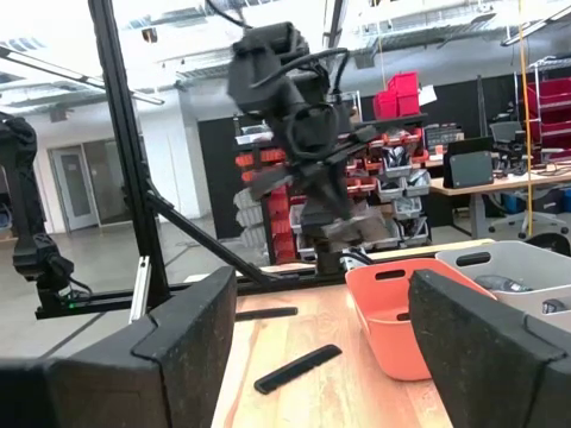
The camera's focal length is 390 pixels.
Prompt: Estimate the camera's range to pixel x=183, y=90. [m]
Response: 4.83 m.

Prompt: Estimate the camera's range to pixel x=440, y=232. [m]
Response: 3.49 m.

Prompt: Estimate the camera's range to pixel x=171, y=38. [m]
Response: 4.18 m.

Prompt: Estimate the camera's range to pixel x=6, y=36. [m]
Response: 3.62 m.

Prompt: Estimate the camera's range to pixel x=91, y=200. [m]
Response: 4.84 m.

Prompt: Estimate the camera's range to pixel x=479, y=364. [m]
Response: 0.07 m.

